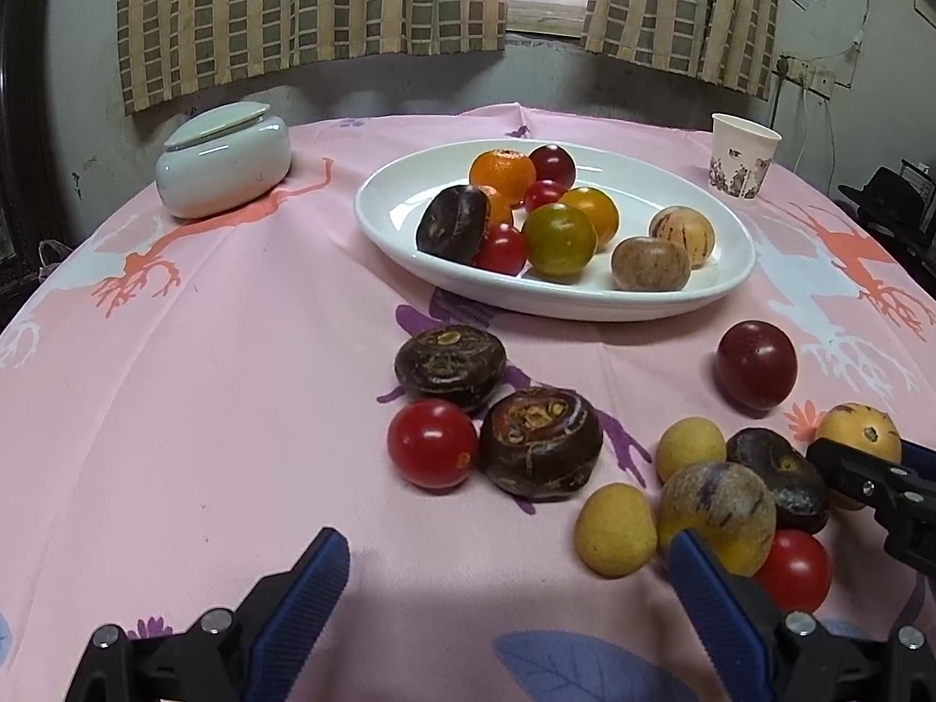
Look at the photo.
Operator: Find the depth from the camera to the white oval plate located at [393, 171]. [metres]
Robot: About 0.273 metres
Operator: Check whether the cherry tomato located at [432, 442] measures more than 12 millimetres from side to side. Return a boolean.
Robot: True
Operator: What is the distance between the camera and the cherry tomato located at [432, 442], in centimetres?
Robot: About 13.3 centimetres
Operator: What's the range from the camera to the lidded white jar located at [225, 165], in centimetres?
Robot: About 26.8 centimetres
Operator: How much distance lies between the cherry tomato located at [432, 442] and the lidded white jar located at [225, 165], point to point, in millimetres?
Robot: About 329 millimetres
